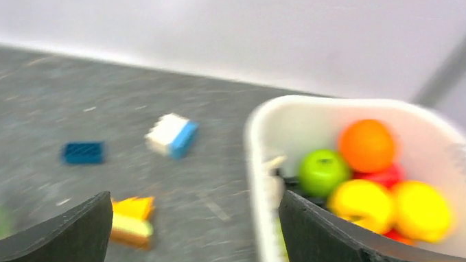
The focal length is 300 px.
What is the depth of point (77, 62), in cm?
65.3
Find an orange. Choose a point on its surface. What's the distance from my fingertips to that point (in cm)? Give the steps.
Where the fingertips would meet: at (195, 197), depth: about 15.0 cm
Orange: at (366, 145), depth: about 40.2 cm
Forward = object depth - fingertip depth = 40.2 - 15.0 = 25.2 cm
Right of the fingertips: about 23.0 cm
Down from the fingertips: about -4.2 cm
Total distance = sqrt(forward^2 + right^2 + down^2) = sqrt(25.2^2 + 23.0^2 + (-4.2)^2) = 34.4 cm
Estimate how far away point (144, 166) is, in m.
0.502
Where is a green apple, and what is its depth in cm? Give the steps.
Position in the image: (324, 171)
Edge pixels: (301, 188), (341, 156)
Apparent span = sqrt((341 - 301)^2 + (188 - 156)^2) = 51 px
Actual span: about 7.4 cm
Distance = focal length * actual span / apparent span = 300 * 7.4 / 51 = 43.5 cm
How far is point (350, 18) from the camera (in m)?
0.534
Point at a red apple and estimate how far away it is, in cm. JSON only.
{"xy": [389, 176], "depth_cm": 42.6}
